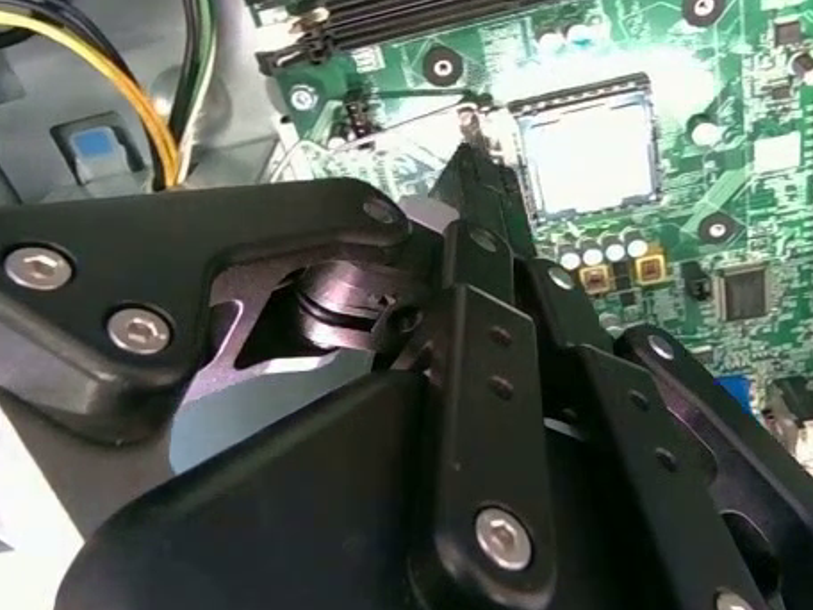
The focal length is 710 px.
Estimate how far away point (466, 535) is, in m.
0.062
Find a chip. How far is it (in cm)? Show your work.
Pixel: (742, 288)
Edge pixels: (715, 296), (767, 291)
Apparent size = √((767 - 715)² + (296 - 291)²) = 52 px
Physical size ≈ 1.7 cm
Depth = focal length × physical size / apparent size = 710 × 1.7 / 52 = 23.2 cm
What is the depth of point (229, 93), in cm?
22.6
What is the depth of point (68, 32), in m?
0.166
